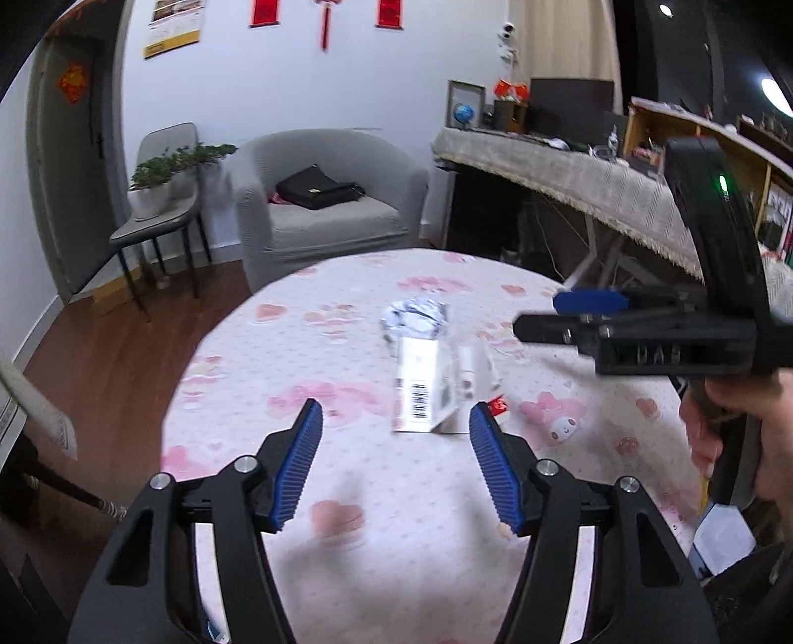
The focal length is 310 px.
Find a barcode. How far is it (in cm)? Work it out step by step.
Position in the image: (420, 390)
Edge pixels: (420, 384), (420, 417)
Size in pixels = 417 - 384 = 33 px
True size ≈ 2.4 cm
Depth = focal length · true size / size in pixels = 310 · 2.4 / 33 = 22.5 cm
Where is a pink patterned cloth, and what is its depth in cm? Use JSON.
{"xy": [395, 549], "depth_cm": 13.4}
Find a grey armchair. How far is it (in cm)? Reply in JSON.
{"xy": [282, 240], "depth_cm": 93.6}
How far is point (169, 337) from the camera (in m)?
0.995
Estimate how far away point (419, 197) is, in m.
1.054
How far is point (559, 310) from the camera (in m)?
0.209
